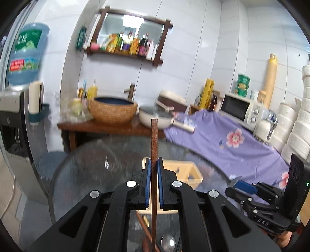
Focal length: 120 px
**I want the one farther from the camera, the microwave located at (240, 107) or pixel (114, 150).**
Between the microwave located at (240, 107) and pixel (114, 150), the one lying at greater depth is the microwave located at (240, 107).

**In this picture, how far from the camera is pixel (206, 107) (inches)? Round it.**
The camera sees pixel (206, 107) at a depth of 49 in.

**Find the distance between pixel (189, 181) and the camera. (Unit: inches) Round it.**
From the lens, pixel (189, 181) is about 10 in away.

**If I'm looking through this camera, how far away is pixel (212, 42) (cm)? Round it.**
In camera coordinates, pixel (212, 42) has a depth of 111 cm.

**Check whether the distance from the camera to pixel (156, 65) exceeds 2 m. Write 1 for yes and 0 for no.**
0

